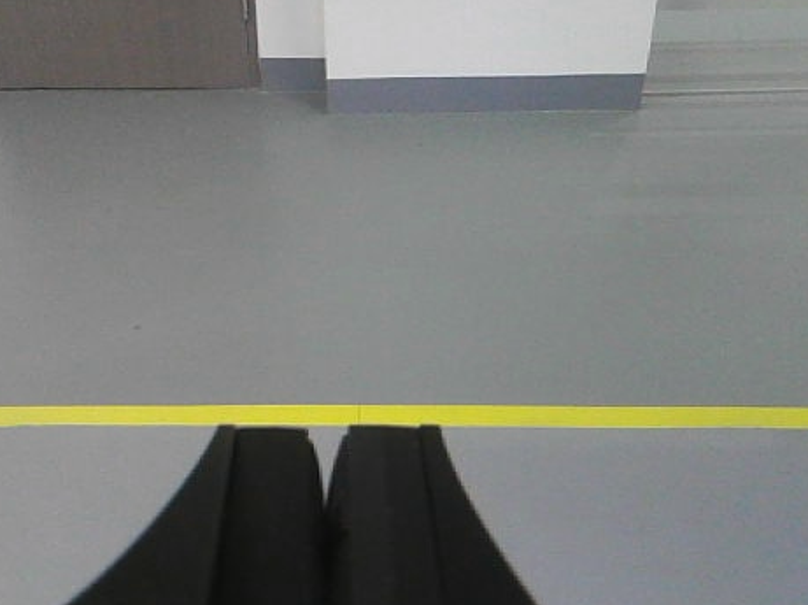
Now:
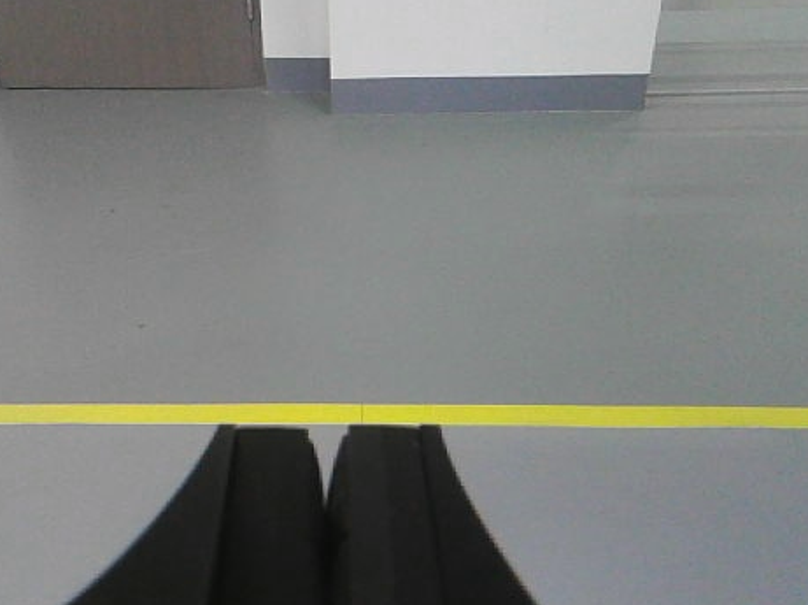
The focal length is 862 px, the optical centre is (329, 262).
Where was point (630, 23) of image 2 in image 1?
[626, 23]
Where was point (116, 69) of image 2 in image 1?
[112, 69]
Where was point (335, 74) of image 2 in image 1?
[331, 74]
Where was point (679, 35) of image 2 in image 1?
[675, 35]
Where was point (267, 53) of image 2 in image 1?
[263, 53]
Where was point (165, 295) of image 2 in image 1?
[163, 296]
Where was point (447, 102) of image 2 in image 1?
[444, 102]
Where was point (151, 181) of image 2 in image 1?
[148, 182]
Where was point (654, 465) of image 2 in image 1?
[653, 465]
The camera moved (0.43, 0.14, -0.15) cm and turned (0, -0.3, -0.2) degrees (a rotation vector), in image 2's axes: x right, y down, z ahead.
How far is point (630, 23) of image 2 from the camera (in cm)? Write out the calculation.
Same point in image 1: (626, 23)
Lens distortion: small
With the camera's turn undone = (626, 23) rotated by (0, 0.3, 0.2) degrees = (632, 24)
Parallax in x = 632 − 630 = 2 px, too small to triangulate
Estimated depth ≈ 252.9 cm
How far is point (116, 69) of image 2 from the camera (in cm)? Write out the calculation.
Same point in image 1: (112, 69)
Lens distortion: small
With the camera's turn undone = (112, 69) rotated by (0, 0.3, 0.2) degrees = (117, 69)
Parallax in x = 117 − 116 = 1 px, too small to triangulate
Estimated depth ≈ 294.9 cm
